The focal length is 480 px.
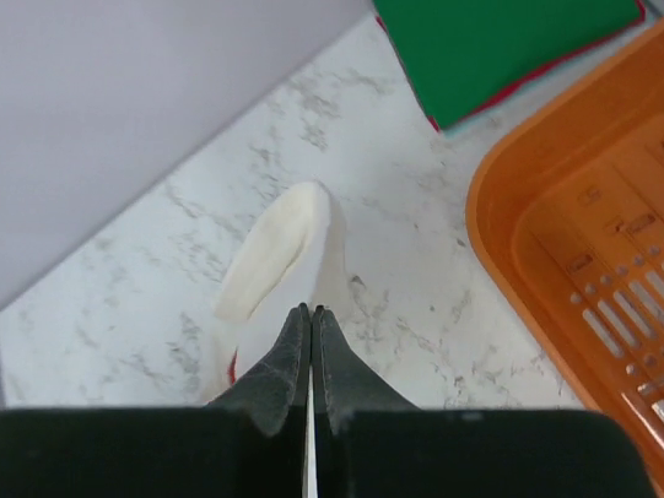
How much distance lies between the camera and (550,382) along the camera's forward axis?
479mm

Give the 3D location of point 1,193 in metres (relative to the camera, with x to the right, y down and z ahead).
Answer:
(-0.465, -0.079, 0.657)

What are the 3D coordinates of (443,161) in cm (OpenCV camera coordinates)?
(13.2, -10.4, 57.1)

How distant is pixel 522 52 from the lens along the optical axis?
0.51 meters

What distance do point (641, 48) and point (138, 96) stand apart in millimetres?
547

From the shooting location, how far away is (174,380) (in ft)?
2.23

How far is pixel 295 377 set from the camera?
0.303 feet

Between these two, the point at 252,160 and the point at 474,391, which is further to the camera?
the point at 252,160

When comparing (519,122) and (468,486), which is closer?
(468,486)

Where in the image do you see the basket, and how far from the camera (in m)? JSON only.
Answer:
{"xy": [503, 222], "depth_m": 0.463}

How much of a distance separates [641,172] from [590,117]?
0.332ft

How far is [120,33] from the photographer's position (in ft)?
1.75

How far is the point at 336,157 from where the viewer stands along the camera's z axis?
636 millimetres

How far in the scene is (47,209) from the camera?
722 millimetres

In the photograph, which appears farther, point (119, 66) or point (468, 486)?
point (119, 66)

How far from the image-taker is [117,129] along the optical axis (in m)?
0.65

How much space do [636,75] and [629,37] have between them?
0.530 ft

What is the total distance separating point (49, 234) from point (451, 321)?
0.65m
